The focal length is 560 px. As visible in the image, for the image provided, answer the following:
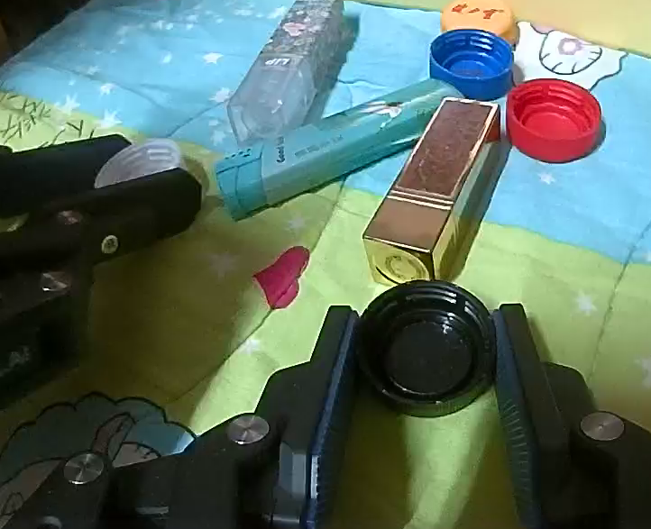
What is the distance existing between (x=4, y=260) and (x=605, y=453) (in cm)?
11.2

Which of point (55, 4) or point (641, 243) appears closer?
point (641, 243)

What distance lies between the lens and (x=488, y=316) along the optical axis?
11.6 centimetres

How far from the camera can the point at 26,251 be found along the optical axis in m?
0.106

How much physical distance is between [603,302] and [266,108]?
0.115 metres

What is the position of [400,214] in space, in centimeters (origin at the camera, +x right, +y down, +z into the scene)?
(1.8, -1.2, 13.3)

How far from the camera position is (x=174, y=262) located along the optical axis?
157mm

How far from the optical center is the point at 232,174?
0.526 ft

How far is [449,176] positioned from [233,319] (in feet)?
0.217

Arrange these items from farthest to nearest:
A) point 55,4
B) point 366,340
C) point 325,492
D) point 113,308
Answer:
point 55,4 → point 113,308 → point 366,340 → point 325,492

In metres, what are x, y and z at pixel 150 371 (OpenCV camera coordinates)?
(-0.045, 0.028, 0.137)

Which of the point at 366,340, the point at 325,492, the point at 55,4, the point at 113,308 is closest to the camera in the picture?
the point at 325,492

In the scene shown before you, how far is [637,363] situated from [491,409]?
36 mm

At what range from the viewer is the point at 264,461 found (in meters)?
0.079

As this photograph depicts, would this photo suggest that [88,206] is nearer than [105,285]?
Yes

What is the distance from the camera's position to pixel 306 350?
13.3 centimetres

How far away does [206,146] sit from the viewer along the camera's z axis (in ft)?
0.613

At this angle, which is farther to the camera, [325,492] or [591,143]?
[591,143]

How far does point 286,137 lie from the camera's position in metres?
0.168

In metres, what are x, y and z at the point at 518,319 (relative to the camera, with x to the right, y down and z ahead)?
(0.038, 0.012, 0.106)

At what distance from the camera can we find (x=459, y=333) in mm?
117

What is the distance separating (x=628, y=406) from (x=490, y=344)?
3.5 centimetres

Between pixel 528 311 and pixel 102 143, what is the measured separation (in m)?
0.138
